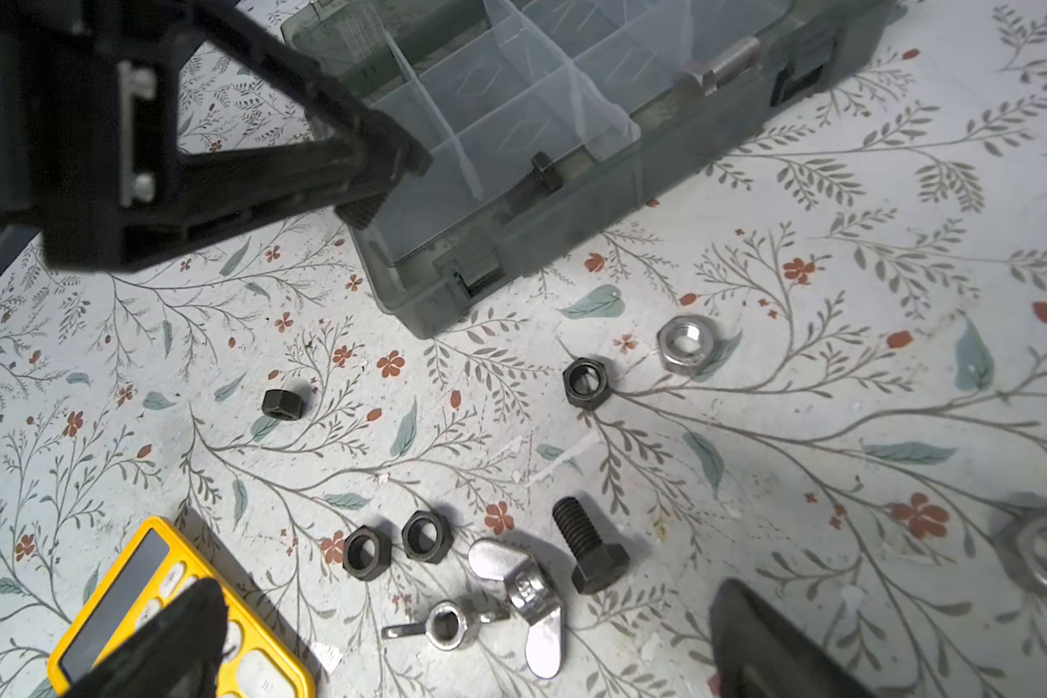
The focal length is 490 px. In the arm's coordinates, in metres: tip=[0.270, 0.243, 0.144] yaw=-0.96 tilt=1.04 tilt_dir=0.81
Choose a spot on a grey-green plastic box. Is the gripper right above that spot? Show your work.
Grey-green plastic box: pixel (627, 204)
Where the gripper would land: (561, 621)
Gap right in the picture ~ 0.057 m
Gap up in the picture ~ 0.186 m
Picture right, in the arm's axes = (cos(yaw), sin(yaw)) = (cos(-0.96), sin(-0.96)) = (0.574, -0.819)
Picture up, in the arm's axes = (-sin(yaw), cos(yaw)) = (0.819, 0.574)
Move = gap right * picture right + gap up * picture up = 0.057 * (0.574, -0.819) + 0.186 * (0.819, 0.574) = (0.185, 0.060) m
New position = tip + move = (0.270, 0.243) + (0.185, 0.060) = (0.455, 0.303) m
Distance to move = sqrt(0.185**2 + 0.060**2) = 0.194 m
Lined up (within 0.02 m)? 0.194 >= 0.02, so no
